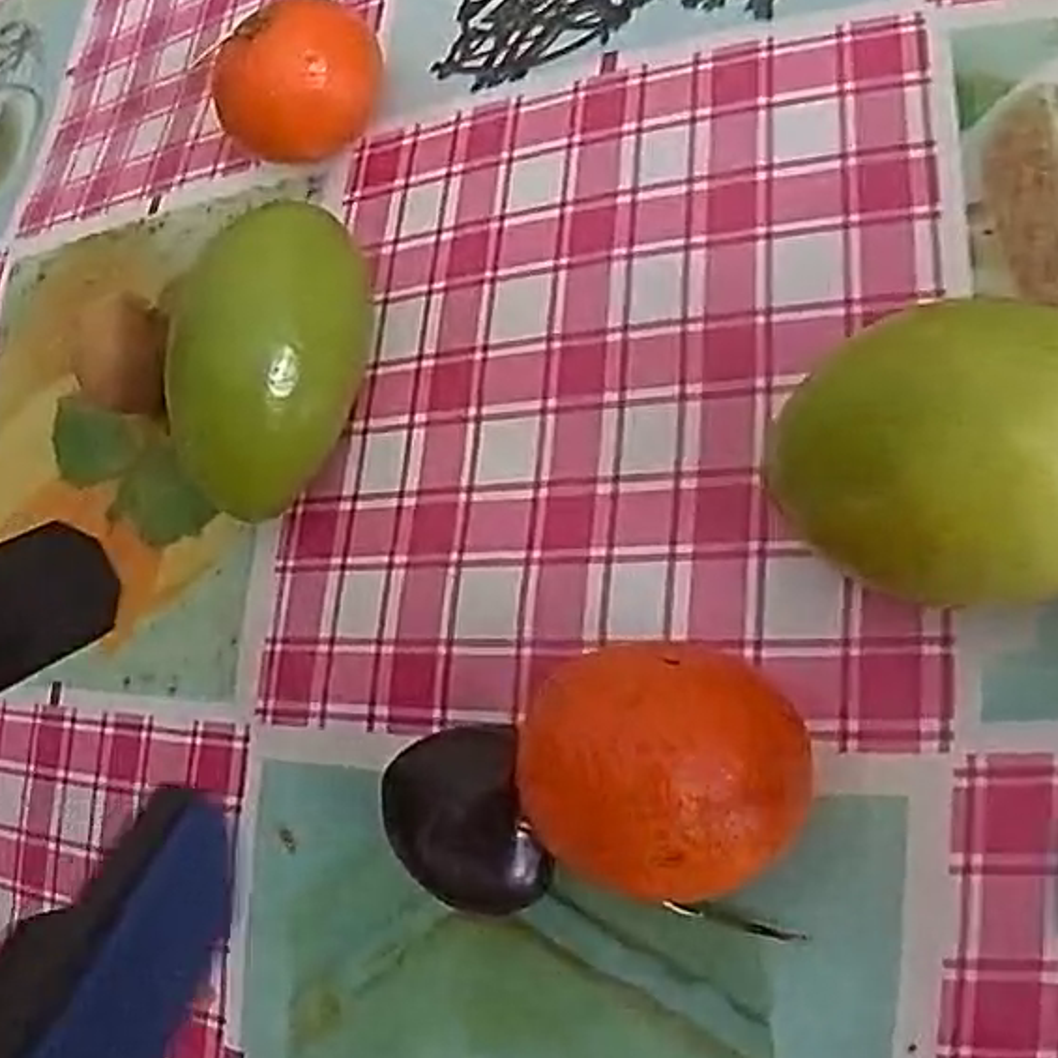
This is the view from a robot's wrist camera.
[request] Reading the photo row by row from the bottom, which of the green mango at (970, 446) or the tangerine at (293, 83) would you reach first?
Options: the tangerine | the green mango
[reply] the green mango
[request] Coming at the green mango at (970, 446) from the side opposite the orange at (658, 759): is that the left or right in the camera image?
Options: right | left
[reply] right
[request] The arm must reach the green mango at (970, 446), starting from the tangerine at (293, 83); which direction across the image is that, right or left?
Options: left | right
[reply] right
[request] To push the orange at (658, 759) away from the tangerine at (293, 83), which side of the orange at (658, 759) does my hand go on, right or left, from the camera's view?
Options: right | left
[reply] left
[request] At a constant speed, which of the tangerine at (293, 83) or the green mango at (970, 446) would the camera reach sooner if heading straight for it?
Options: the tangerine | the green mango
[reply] the green mango
